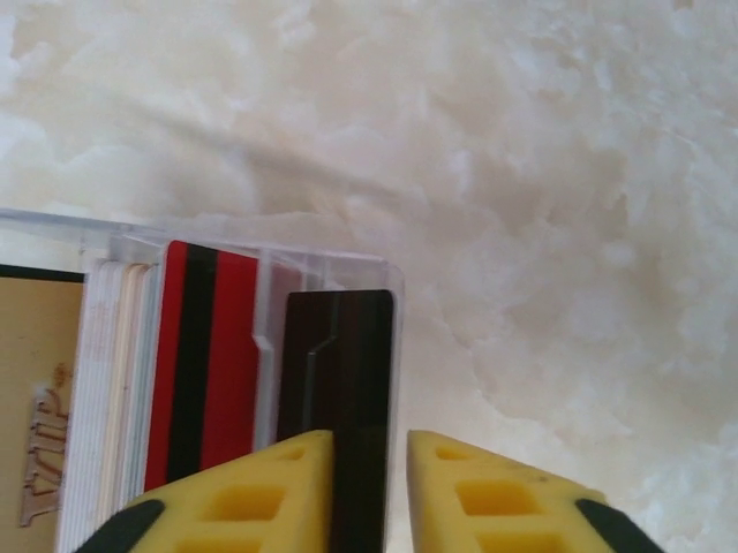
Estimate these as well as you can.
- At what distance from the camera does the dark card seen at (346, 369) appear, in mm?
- Looks like 91 mm.
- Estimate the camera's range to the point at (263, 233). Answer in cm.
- About 16.4 cm from the camera.
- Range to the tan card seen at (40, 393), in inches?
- I'd estimate 5.1 in.
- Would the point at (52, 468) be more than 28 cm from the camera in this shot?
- No.
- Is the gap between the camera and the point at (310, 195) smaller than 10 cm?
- No.
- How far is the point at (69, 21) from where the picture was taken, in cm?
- I'd say 15.4 cm.
